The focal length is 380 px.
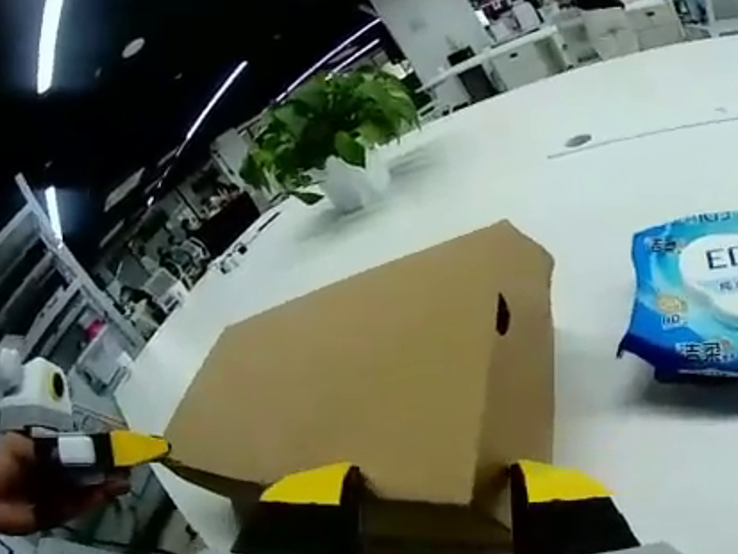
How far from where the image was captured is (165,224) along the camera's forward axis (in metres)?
5.57

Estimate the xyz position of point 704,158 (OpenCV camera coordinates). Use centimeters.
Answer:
(32.2, -12.9, 24.7)

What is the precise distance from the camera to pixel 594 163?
1.202ft

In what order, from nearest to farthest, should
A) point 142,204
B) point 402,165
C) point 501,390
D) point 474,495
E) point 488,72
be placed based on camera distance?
1. point 474,495
2. point 501,390
3. point 402,165
4. point 488,72
5. point 142,204

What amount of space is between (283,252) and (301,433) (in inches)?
30.59

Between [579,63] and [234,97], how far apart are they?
512.0 centimetres

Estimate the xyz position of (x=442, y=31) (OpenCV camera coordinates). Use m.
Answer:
(0.892, -3.586, 4.554)

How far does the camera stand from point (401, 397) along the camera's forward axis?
0.435 ft

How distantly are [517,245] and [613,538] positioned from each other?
143 millimetres

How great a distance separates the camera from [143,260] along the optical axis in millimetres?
5360

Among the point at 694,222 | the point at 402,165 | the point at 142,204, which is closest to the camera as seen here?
the point at 694,222

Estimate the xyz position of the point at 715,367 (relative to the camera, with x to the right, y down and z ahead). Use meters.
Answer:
(0.151, 0.038, 0.110)

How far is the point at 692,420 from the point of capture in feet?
0.40

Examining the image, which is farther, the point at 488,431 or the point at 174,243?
the point at 174,243

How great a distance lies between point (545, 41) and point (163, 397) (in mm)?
3410

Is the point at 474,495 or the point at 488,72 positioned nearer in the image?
the point at 474,495

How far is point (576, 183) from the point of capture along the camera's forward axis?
35.7 centimetres

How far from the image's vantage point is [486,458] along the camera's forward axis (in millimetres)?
100

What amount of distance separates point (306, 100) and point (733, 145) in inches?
24.83

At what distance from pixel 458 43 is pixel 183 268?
5.21m

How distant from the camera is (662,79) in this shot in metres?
0.45

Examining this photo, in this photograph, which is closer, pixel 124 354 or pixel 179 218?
pixel 124 354

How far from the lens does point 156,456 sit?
22.9 centimetres
